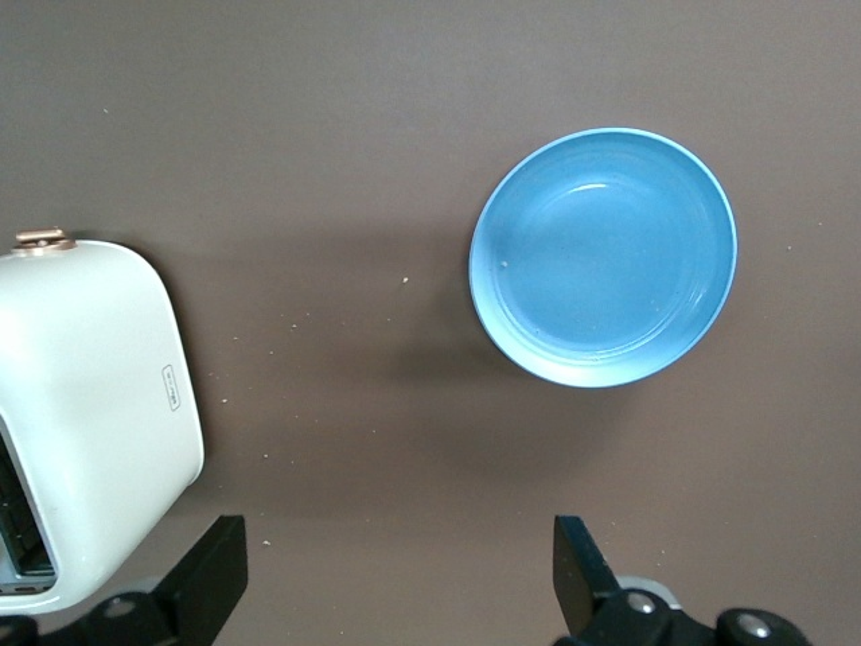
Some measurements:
**Quick one: the blue plate @ 602,256 narrower than 8 cm?
(A) No
(B) Yes**
A

**relative to the toaster, is the blue plate @ 602,256 left or right in the picture?
(A) right
(B) left**
A

**In the displayed image, does the blue plate @ 602,256 lie down or up relative to the toaster?
(A) up
(B) down**
A

